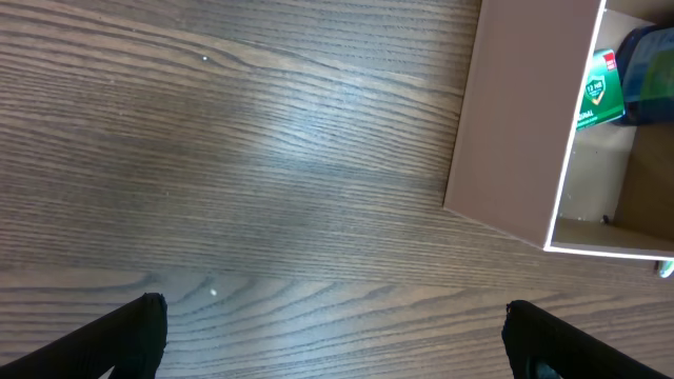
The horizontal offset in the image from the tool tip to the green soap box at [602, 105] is 0.206 metres right.
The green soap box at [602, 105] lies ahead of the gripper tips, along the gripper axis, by 0.195 metres.
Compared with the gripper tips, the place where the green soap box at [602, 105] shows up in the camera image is higher.
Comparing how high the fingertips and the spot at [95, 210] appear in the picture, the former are lower.
